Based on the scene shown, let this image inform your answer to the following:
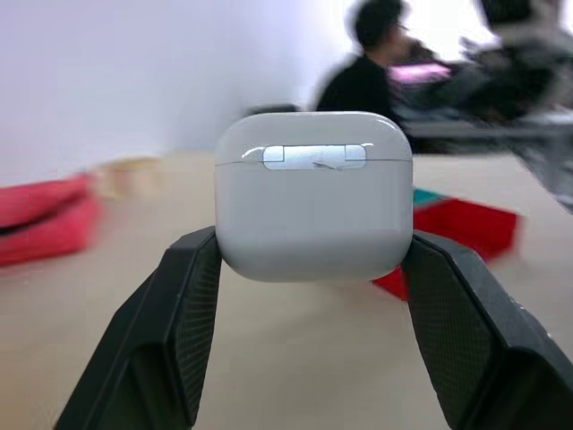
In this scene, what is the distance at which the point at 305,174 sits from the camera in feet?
0.288

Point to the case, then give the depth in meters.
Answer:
(312, 193), 0.088 meters

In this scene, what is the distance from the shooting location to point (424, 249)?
8.7cm

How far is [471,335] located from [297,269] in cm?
4.2

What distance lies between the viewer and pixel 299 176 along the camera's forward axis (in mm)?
88

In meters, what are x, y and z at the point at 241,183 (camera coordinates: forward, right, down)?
(0.088, -0.011, -0.009)

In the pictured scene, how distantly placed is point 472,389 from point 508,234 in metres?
0.322

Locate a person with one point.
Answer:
[363, 77]

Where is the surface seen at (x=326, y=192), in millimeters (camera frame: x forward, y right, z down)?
(88, 10, -6)

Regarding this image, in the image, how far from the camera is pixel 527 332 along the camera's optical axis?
0.058 m

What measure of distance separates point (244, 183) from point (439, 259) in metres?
0.049

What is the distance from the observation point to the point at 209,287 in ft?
0.288

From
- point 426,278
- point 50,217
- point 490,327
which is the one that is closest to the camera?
point 490,327

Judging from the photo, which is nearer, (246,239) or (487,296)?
(487,296)

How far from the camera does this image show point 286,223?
0.293ft

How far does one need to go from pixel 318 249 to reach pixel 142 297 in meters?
0.043

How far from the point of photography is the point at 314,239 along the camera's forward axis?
0.090 metres

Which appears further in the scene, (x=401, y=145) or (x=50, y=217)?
(x=50, y=217)

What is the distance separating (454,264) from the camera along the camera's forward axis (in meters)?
0.073
